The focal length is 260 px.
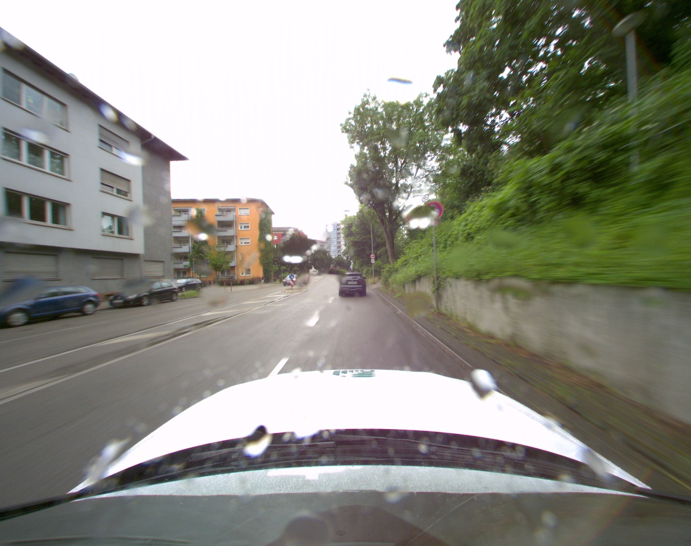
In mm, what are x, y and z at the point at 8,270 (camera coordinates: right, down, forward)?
(-17152, -31, 12988)

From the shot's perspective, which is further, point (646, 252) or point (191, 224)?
point (191, 224)

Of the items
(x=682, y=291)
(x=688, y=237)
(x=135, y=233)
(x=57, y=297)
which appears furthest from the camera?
(x=135, y=233)

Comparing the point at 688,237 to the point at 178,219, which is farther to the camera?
the point at 178,219

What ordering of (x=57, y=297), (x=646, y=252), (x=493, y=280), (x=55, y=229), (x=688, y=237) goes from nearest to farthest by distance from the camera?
1. (x=688, y=237)
2. (x=646, y=252)
3. (x=493, y=280)
4. (x=57, y=297)
5. (x=55, y=229)

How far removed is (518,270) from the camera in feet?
14.2

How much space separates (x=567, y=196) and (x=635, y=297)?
3173 mm

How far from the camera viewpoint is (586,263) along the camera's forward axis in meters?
3.27

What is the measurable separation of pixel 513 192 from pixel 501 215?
0.95 meters

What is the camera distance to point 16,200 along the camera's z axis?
50.9 feet

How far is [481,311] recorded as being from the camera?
18.1 ft

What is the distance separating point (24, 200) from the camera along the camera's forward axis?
15496mm

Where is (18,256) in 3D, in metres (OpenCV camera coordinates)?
(-17.13, -0.78, 13.35)

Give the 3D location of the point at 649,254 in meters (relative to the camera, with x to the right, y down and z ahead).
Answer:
(2.93, -0.17, 2.53)

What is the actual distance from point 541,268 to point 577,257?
1.89 ft

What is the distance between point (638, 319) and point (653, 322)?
0.34 feet

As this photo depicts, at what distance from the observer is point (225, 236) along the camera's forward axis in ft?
158

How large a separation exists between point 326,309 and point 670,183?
9.41 m

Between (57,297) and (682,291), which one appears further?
(57,297)

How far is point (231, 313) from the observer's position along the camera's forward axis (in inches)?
404

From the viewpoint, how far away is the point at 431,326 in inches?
259

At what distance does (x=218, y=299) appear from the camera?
15799mm

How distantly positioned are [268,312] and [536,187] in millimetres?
9202
